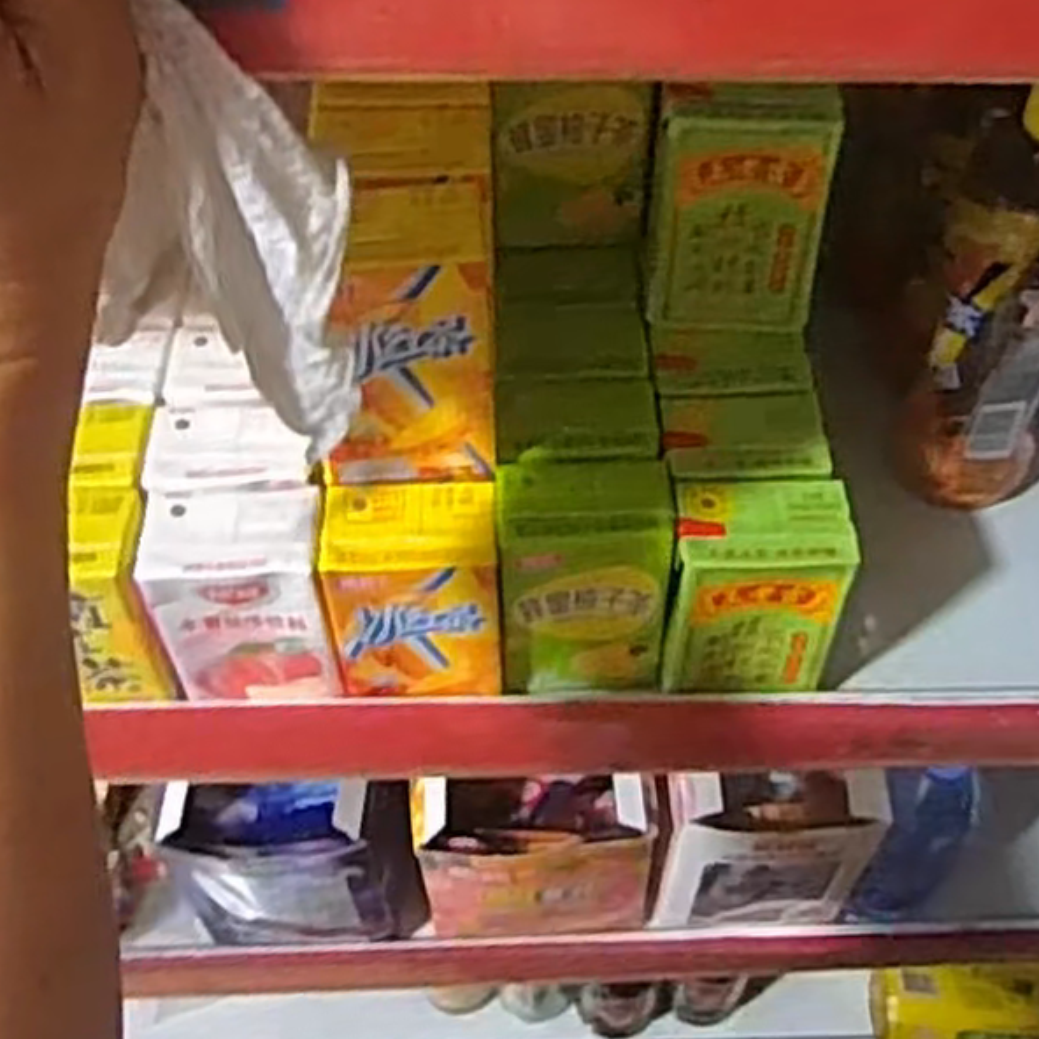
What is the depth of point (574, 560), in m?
0.482
